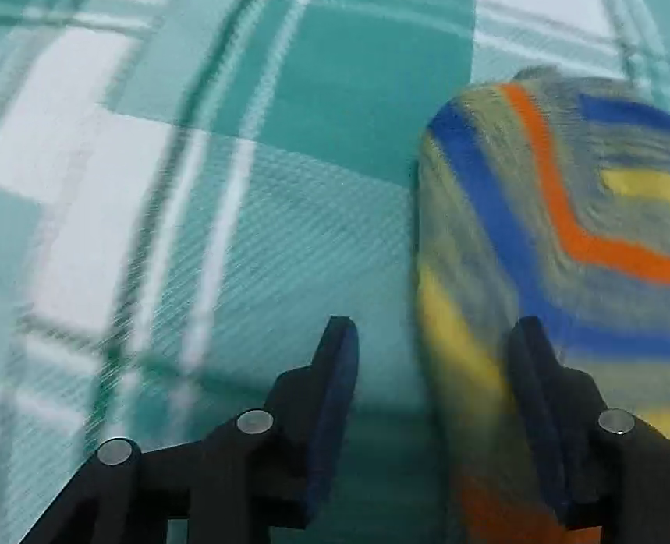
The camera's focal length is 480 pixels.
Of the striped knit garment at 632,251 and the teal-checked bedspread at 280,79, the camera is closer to the striped knit garment.
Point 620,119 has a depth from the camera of 0.14 m.
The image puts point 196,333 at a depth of 0.12 m.
